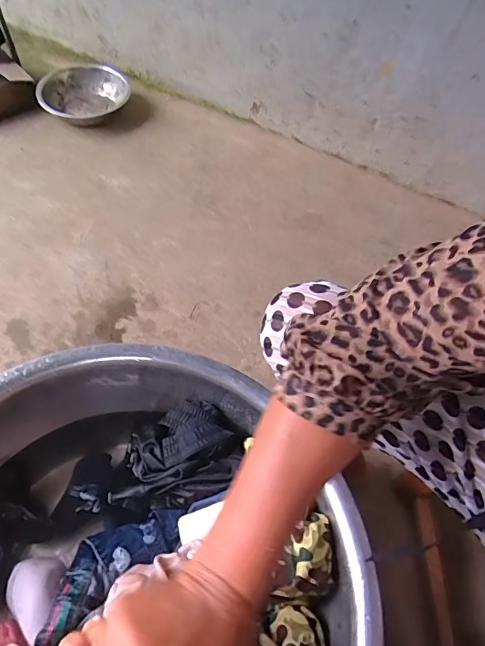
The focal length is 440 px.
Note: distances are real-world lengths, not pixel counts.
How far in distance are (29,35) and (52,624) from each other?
5.979 ft

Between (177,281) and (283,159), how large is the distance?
1.941 ft

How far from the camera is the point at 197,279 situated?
1027 millimetres

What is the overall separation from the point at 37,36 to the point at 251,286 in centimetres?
131.6

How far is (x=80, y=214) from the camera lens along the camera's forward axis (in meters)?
1.107

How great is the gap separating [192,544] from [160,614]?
0.371m

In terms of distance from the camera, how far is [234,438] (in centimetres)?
71.5

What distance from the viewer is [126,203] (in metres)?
1.150

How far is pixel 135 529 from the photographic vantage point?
0.672 m

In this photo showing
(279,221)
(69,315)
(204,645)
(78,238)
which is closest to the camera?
(204,645)

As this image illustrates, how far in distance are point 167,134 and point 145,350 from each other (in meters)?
0.869

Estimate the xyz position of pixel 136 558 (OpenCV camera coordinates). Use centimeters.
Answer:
(-15.7, 35.0, 65.0)

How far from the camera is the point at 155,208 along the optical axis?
45.34 inches

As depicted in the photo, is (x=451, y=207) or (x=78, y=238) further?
(x=451, y=207)

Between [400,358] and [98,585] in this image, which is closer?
[400,358]

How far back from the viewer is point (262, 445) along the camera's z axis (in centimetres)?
32.9

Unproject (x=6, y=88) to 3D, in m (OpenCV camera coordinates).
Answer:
(-0.690, -0.684, 1.279)

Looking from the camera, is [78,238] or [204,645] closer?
[204,645]

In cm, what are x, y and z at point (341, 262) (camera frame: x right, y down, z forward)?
(25.1, -15.4, 110.7)

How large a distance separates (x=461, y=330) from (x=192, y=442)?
49.9cm

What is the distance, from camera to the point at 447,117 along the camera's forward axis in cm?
113.9

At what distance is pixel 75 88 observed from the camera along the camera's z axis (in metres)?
1.382

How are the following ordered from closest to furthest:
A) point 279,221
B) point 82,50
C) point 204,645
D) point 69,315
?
point 204,645 → point 69,315 → point 279,221 → point 82,50
